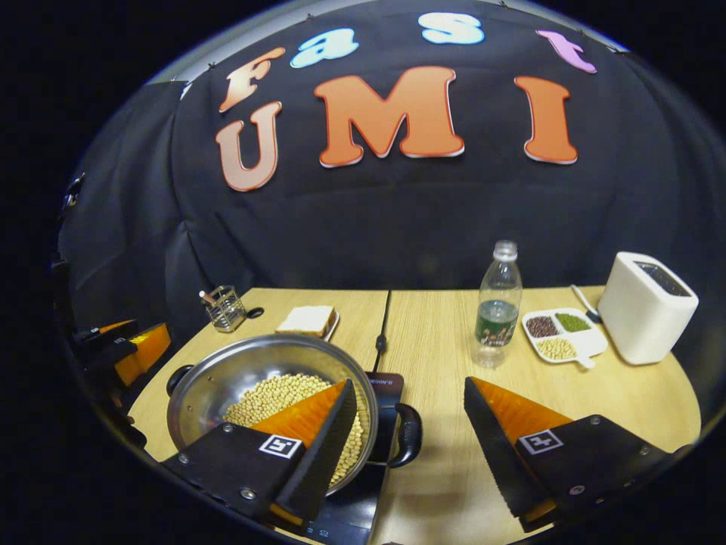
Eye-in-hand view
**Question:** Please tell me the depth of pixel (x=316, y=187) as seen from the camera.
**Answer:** Close to 0.589 metres.

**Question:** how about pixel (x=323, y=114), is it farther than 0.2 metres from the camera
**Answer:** yes

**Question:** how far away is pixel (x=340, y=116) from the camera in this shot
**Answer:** About 0.480 metres from the camera.

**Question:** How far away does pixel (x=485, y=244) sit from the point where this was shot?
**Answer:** About 0.577 metres from the camera.

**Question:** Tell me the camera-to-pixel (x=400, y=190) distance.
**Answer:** Close to 0.561 metres.

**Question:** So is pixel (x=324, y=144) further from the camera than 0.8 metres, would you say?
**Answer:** no

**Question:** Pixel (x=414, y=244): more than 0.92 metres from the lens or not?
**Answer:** no

